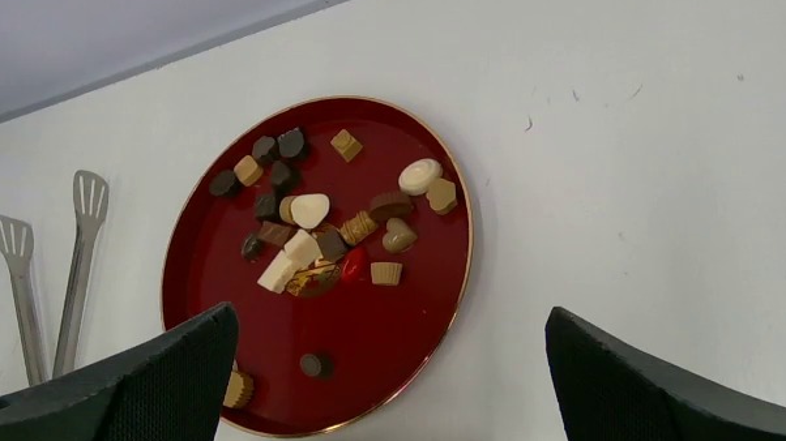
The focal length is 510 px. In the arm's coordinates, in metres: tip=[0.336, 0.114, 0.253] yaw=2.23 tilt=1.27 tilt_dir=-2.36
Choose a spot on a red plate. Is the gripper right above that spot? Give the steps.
Red plate: at (380, 332)
Going straight down, the gripper lands at: (528, 401)
Offset right in the image ≈ -0.111 m
Offset up in the image ≈ 0.057 m
Image right, in the arm's axes = (cos(yaw), sin(yaw)) = (cos(2.23), sin(2.23)) = (-0.612, 0.790)
Image up, in the arm's axes = (-sin(yaw), cos(yaw)) = (-0.790, -0.612)
Move = offset right * image right + offset up * image up = -0.111 * (-0.612, 0.790) + 0.057 * (-0.790, -0.612) = (0.023, -0.123) m
New position = tip + move = (0.336, 0.114) + (0.023, -0.123) = (0.359, -0.009) m
Distance to move = sqrt(0.023^2 + (-0.123)^2) = 0.125 m
Lined up (within 0.02 m)? 0.125 >= 0.02, so no
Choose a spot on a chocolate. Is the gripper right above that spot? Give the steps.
Chocolate: at (264, 152)
Going straight down, the gripper lands at: (528, 401)
Offset right in the image ≈ -0.225 m
Offset up in the image ≈ 0.237 m
Image right, in the arm's axes = (cos(yaw), sin(yaw)) = (cos(2.23), sin(2.23)) = (-0.612, 0.790)
Image up, in the arm's axes = (-sin(yaw), cos(yaw)) = (-0.790, -0.612)
Move = offset right * image right + offset up * image up = -0.225 * (-0.612, 0.790) + 0.237 * (-0.790, -0.612) = (-0.050, -0.323) m
New position = tip + move = (0.336, 0.114) + (-0.050, -0.323) = (0.286, -0.209) m
Distance to move = sqrt((-0.050)^2 + (-0.323)^2) = 0.327 m
Lined up (within 0.02 m)? 0.327 >= 0.02, so no
